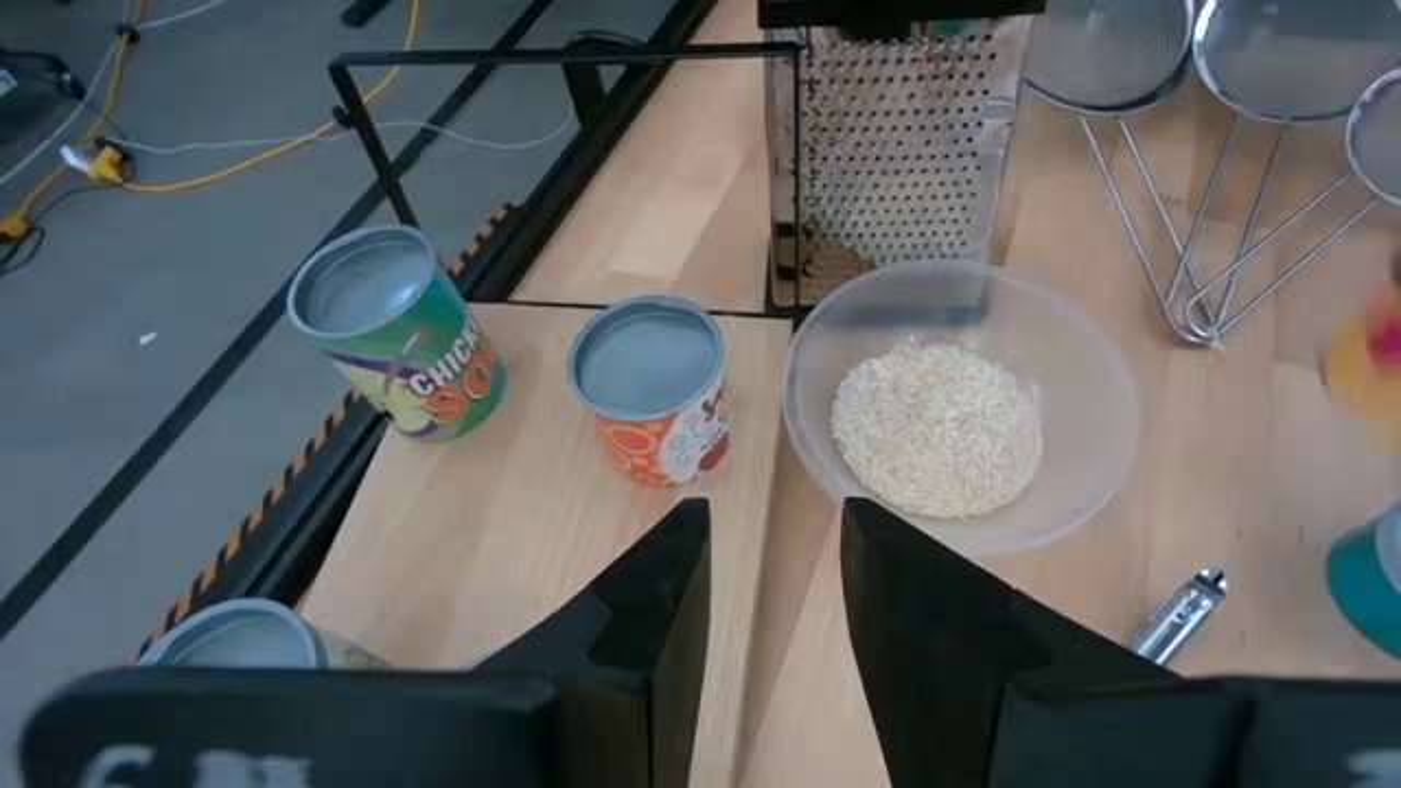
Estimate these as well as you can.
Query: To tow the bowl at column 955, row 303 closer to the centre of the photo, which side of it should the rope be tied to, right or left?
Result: Left
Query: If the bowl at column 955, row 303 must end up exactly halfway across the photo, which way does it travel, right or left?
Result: Left
